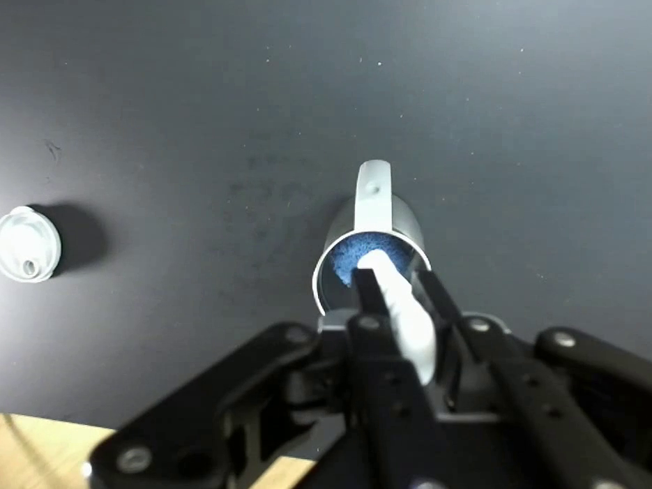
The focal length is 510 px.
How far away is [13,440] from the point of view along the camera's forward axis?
1568 mm

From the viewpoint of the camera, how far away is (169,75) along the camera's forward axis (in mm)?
570

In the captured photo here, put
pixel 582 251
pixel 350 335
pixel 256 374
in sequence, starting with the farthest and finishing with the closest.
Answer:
pixel 582 251
pixel 350 335
pixel 256 374

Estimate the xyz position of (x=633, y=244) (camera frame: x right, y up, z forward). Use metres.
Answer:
(0.329, 0.000, 0.563)

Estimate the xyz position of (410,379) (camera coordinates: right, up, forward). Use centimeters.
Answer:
(1.6, -2.6, 9.9)

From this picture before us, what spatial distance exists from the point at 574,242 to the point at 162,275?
1.555 ft

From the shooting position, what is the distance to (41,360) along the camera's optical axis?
65.6 centimetres

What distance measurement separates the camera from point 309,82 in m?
0.56

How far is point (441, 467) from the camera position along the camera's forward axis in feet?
0.24

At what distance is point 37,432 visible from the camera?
61.33 inches

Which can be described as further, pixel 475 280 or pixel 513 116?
pixel 475 280

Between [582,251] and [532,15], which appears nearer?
[532,15]

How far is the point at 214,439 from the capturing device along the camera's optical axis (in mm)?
88

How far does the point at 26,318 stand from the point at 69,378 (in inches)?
3.75

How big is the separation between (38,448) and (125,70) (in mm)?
1466

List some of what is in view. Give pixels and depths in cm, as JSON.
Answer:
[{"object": "black table", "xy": [190, 119], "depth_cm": 57.8}, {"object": "round pale lid", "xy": [26, 245], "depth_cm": 61.1}]

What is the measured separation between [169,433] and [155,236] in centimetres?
55.3

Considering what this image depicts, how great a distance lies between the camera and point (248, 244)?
1.971 ft
